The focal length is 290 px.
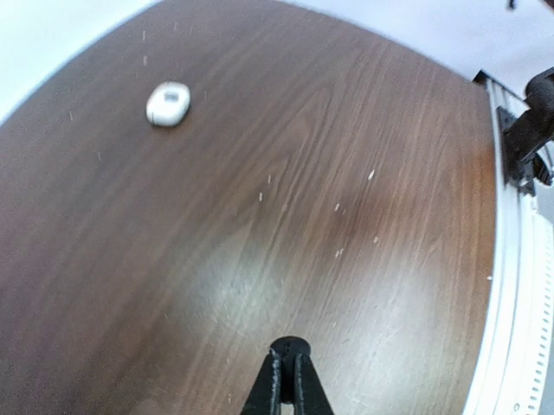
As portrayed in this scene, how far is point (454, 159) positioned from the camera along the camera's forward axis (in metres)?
0.34

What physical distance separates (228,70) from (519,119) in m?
0.46

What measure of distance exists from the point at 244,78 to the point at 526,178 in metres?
0.45

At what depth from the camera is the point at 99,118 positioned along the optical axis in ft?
0.99

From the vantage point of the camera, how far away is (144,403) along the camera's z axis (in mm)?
184

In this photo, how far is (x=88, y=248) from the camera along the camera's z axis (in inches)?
9.20

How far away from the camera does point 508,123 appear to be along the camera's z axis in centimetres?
40.3

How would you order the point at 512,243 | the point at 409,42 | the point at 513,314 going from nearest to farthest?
1. the point at 513,314
2. the point at 512,243
3. the point at 409,42

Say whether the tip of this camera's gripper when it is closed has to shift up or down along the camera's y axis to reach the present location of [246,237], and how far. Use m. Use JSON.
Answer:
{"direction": "up", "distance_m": 0.034}

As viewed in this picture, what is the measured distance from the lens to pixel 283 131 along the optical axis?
0.32 m

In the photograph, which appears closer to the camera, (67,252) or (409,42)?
(67,252)

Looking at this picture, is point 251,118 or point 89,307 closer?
point 89,307

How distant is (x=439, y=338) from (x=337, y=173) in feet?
0.65

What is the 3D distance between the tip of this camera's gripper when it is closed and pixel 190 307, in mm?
156

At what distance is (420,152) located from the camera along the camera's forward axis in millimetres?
336

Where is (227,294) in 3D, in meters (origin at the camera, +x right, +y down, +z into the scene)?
(-0.048, 0.065, 0.235)

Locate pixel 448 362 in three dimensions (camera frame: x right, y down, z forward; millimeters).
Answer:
(158, 141, 226)

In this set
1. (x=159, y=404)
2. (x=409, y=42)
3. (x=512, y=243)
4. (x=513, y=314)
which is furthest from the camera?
(x=409, y=42)

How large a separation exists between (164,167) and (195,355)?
0.19 metres

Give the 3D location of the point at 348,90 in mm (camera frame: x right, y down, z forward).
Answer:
(88, -175, 370)

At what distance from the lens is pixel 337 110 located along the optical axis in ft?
1.14

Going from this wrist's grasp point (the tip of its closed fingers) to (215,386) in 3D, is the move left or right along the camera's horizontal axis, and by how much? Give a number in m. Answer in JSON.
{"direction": "left", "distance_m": 0.056}

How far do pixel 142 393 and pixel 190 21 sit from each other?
0.55 m

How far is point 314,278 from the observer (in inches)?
9.85

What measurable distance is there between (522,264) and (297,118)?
343 millimetres

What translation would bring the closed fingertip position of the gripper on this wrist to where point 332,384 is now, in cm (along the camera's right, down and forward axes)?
(3.9, 8.6, 11.8)

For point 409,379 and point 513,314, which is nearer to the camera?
point 409,379
